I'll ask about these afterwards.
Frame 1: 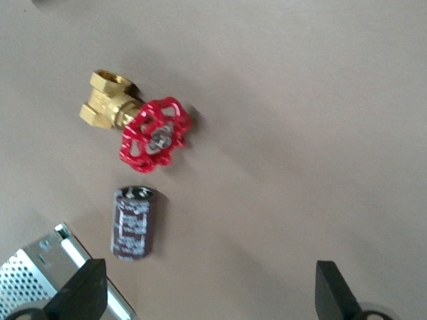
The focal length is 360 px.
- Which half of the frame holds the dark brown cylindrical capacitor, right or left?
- left
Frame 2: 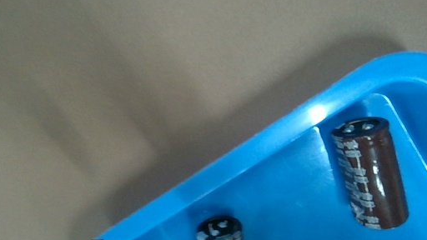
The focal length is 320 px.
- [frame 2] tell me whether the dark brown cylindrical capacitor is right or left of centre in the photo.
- right
